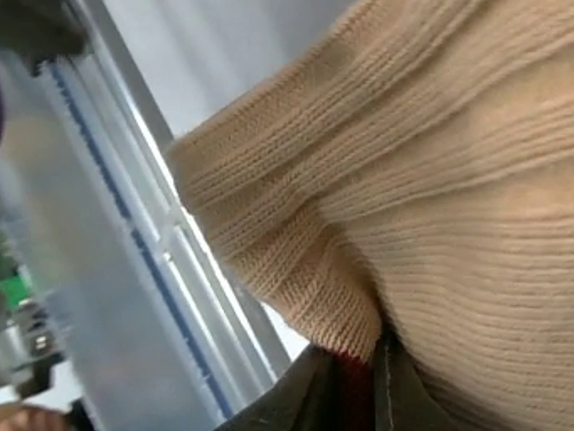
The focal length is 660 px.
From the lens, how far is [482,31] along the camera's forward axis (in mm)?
89

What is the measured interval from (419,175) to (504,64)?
0.083 feet

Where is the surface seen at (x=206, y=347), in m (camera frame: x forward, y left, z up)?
(0.294, 0.035, -0.058)

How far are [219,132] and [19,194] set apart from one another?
1.533ft

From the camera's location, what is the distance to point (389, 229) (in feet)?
0.393

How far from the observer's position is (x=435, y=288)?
0.380 ft

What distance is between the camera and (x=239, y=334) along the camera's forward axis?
255 millimetres

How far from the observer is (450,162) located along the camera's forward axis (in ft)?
0.334

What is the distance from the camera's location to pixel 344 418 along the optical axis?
0.432 ft

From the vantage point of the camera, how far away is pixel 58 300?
0.590 m

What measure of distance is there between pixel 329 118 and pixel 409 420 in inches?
2.03

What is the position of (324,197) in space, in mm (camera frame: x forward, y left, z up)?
(124, -7, 3)

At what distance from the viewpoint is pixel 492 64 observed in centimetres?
8.9

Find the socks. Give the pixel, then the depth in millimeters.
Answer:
(571,187), 86 millimeters

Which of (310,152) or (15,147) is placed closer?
(310,152)

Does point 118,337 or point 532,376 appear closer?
point 532,376

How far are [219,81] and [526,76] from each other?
12.6 centimetres

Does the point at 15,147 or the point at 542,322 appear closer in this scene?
the point at 542,322
